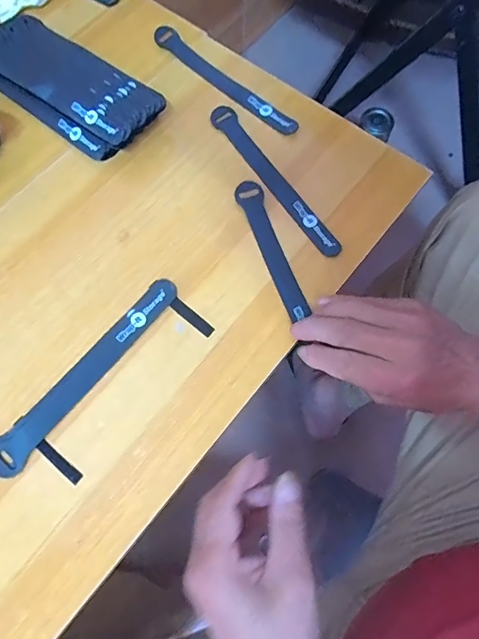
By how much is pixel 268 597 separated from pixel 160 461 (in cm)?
13.0

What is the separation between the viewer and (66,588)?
1.057 ft

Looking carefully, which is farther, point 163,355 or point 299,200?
point 299,200

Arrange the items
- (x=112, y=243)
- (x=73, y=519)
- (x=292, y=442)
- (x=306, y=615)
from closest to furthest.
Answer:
(x=306, y=615)
(x=73, y=519)
(x=112, y=243)
(x=292, y=442)

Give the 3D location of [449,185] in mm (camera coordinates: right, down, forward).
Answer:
(514, -327, 1098)

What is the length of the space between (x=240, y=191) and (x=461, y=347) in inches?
9.22

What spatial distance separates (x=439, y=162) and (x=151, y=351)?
3.249ft

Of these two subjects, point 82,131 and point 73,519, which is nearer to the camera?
point 73,519

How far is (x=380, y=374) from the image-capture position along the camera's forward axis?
0.305 m

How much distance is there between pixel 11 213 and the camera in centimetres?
43.0

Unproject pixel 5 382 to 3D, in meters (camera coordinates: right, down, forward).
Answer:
(-0.194, 0.052, 0.372)

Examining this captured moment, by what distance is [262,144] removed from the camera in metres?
0.451

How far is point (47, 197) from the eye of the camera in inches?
17.16

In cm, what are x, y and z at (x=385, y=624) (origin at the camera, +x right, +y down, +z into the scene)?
(11.1, 23.3, 34.2)

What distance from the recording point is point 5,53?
452 mm

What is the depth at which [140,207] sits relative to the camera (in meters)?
0.425

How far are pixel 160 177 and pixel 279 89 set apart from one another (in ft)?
0.538

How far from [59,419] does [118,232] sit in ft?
0.571

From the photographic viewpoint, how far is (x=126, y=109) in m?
0.423

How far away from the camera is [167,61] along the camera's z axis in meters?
0.489

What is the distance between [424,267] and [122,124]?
0.337 m

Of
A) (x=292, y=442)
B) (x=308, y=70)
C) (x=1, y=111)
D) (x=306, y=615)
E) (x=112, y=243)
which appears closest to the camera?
(x=306, y=615)

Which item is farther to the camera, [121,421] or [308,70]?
[308,70]
